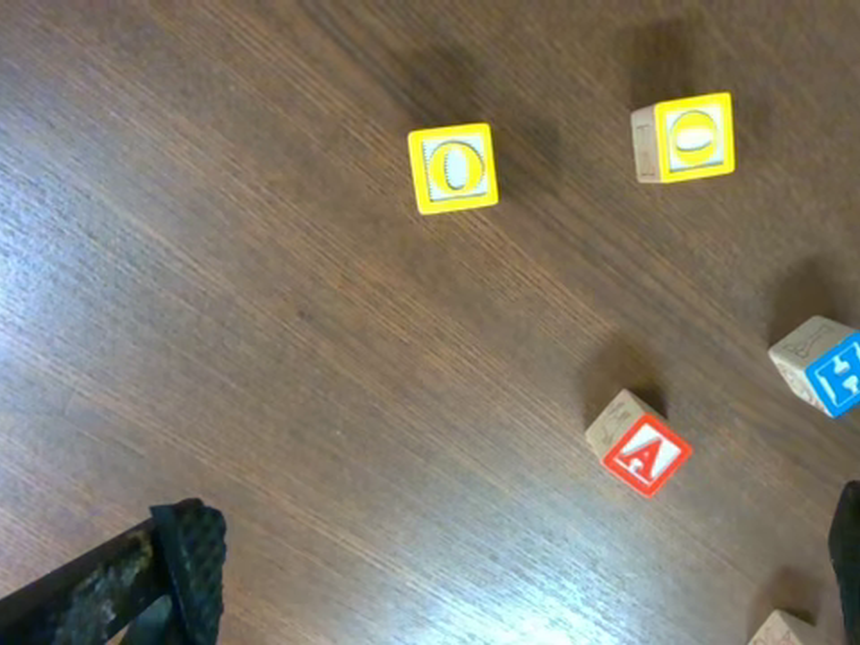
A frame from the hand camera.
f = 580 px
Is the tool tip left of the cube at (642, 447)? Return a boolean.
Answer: true
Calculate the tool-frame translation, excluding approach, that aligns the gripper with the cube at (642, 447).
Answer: Go 5.8cm to the right and 8.6cm down.
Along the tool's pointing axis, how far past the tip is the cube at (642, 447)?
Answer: 13.2cm more.
